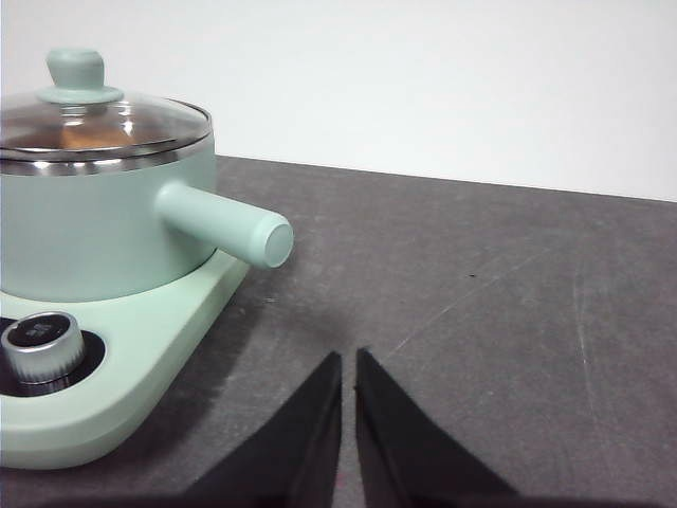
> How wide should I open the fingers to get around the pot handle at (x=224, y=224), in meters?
0.029 meters
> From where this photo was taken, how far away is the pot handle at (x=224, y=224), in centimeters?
25.9 centimeters
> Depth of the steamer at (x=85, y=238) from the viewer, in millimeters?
272 millimeters
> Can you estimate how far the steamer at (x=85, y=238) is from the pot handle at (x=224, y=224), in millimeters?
83 millimeters
